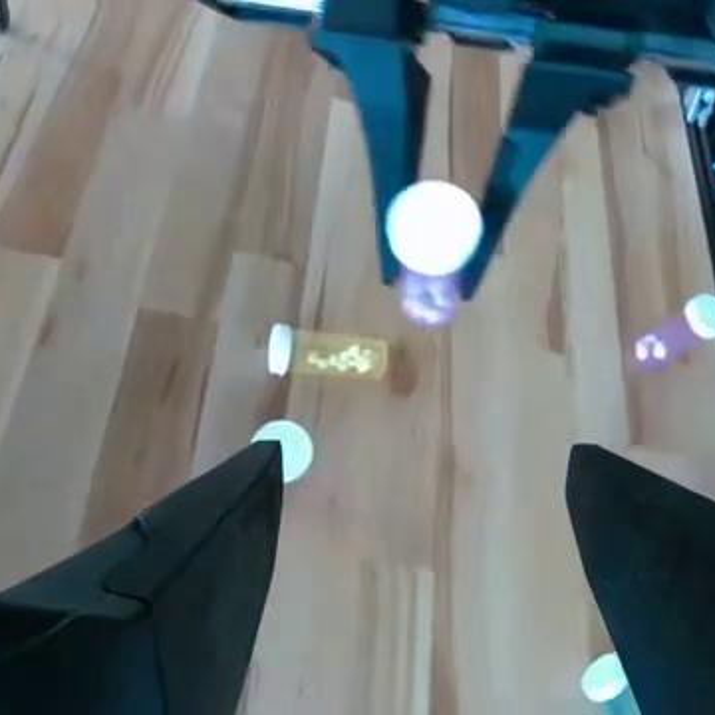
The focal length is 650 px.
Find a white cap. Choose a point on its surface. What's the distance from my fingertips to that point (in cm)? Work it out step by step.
Where the fingertips would meet: at (439, 475), depth ≈ 11.0 cm
White cap: at (435, 215), depth ≈ 18.3 cm
Forward = object depth − fingertip depth = 18.3 − 11.0 = 7.3 cm
Right of the fingertips ≈ 0.6 cm
Down from the fingertips ≈ -6.1 cm
Total distance = √(forward² + right² + down²) = √(7.3² + 0.6² + (-6.1)²) = 9.5 cm
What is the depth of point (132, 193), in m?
0.38
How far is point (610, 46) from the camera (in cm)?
19.0
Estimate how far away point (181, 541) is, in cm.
6.9
